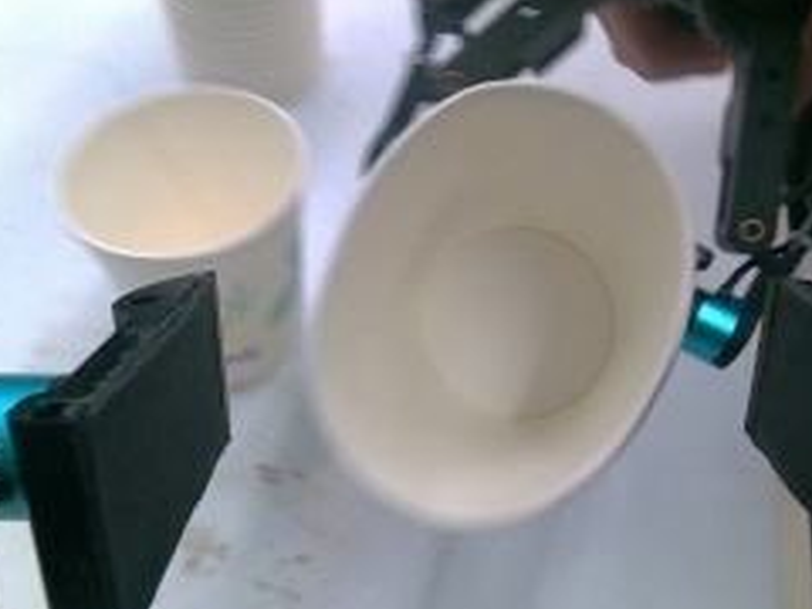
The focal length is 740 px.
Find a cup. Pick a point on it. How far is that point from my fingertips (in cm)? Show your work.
Where the fingertips would meet: at (485, 359), depth ≈ 11.4 cm
Cup: at (181, 184), depth ≈ 25.1 cm
Ahead = object depth - fingertip depth = 25.1 - 11.4 = 13.7 cm
Right of the fingertips ≈ -9.3 cm
Down from the fingertips ≈ -5.1 cm
Total distance = √(ahead² + right² + down²) = √(13.7² + (-9.3)² + (-5.1)²) = 17.3 cm
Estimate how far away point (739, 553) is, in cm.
22.9
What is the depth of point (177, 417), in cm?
8.6
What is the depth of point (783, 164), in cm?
15.9
